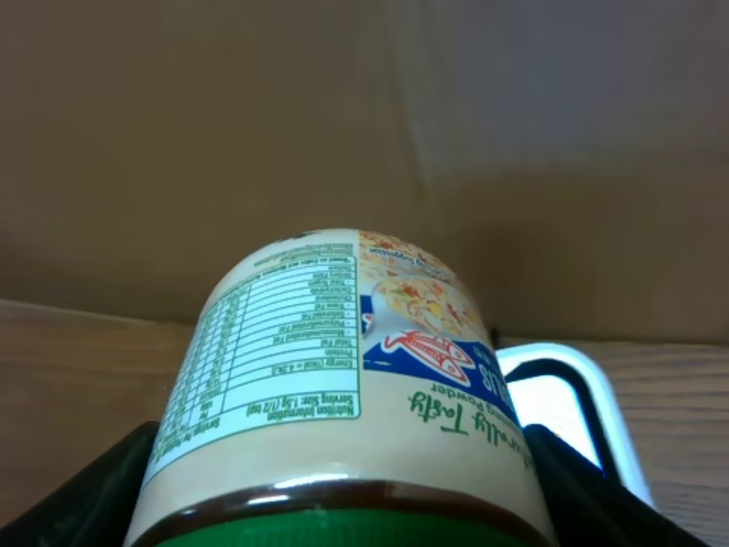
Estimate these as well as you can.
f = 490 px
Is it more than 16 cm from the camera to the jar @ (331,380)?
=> No.
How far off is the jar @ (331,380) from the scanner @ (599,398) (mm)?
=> 158 mm.
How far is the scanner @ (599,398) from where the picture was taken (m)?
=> 0.191 m.
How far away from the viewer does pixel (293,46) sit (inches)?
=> 7.6 in.
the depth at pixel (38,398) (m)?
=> 0.408 m.
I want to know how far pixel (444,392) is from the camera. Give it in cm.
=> 7.2 cm.
